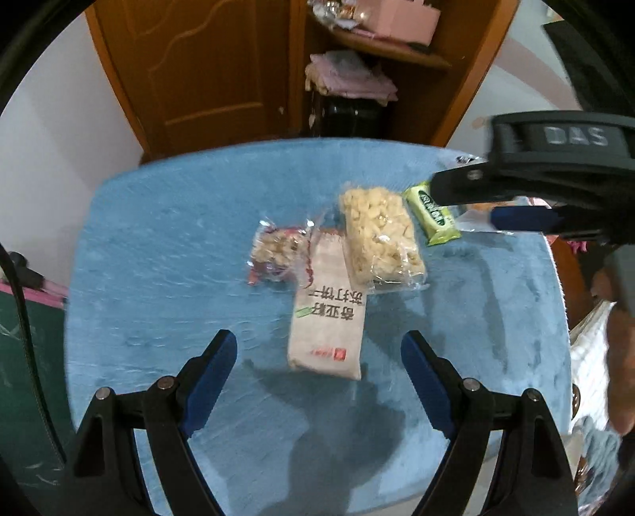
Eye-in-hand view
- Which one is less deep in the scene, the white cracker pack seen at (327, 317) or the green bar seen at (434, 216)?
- The white cracker pack
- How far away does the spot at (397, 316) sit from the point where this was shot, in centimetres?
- 19.9 centimetres
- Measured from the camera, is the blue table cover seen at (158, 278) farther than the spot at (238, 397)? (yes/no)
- Yes
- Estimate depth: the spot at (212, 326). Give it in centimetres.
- 18.7 centimetres
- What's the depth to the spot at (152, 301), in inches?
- 7.4 inches
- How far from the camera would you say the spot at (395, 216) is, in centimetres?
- 19.8 centimetres
